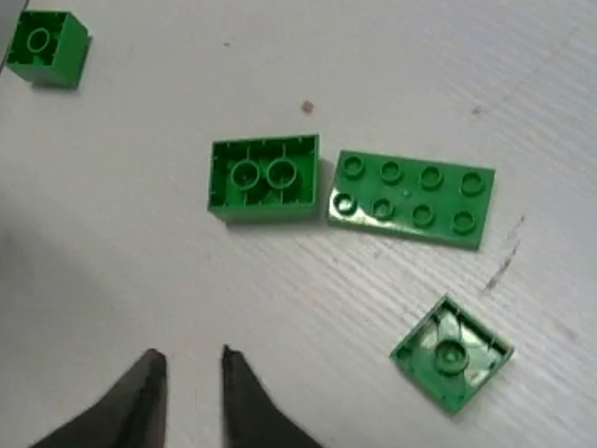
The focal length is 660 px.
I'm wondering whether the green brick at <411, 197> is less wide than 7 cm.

yes

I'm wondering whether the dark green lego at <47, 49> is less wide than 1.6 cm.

no

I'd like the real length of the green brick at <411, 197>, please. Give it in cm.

about 6.2 cm

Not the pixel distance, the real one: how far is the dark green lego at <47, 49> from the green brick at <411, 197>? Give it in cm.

about 19.8 cm

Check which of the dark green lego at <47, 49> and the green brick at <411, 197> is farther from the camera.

the dark green lego

